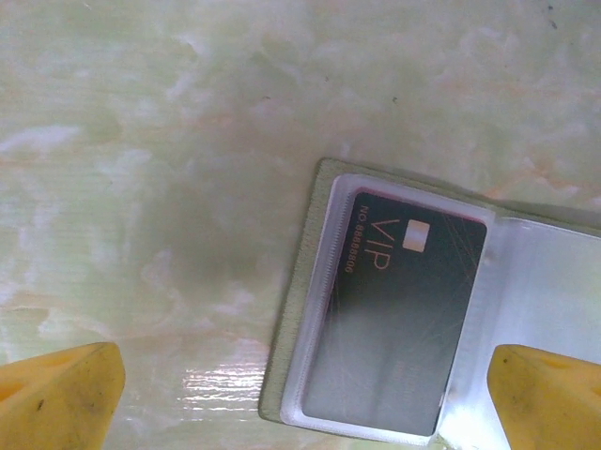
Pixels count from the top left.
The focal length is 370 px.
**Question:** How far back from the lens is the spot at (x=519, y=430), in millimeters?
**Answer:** 82

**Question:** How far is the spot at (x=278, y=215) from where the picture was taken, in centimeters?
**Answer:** 14.3

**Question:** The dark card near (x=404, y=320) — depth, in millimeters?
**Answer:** 140

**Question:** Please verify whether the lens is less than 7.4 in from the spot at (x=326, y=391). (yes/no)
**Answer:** Yes

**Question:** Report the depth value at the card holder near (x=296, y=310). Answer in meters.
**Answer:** 0.146

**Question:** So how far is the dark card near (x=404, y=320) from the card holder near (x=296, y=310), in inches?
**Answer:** 1.6

